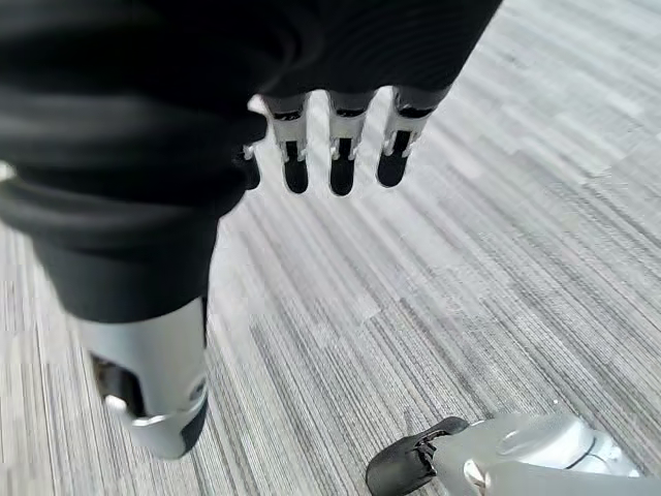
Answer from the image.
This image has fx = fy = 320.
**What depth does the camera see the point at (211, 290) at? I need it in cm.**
Around 72.2 cm.

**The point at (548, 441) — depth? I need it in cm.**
The camera is 26.2 cm from the point at (548, 441).

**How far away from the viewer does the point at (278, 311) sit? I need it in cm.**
Close to 66.3 cm.

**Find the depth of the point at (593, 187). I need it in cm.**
About 61.0 cm from the camera.

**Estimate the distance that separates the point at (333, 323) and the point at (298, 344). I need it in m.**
0.076 m

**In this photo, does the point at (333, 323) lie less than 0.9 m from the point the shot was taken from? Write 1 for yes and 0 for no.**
1

